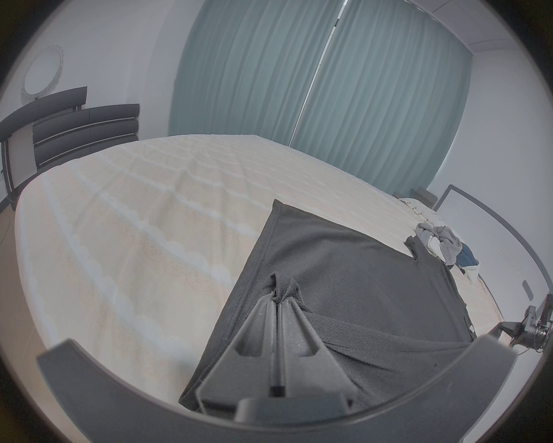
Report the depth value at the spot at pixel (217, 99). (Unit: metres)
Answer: about 1.313 metres
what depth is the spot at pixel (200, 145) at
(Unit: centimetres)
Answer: about 47.0 centimetres
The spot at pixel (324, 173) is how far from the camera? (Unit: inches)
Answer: about 28.9 inches
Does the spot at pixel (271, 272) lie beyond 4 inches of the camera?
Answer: yep
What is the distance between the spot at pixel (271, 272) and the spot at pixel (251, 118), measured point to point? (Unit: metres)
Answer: about 1.683 metres
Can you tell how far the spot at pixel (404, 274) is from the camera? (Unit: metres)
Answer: about 0.218 metres
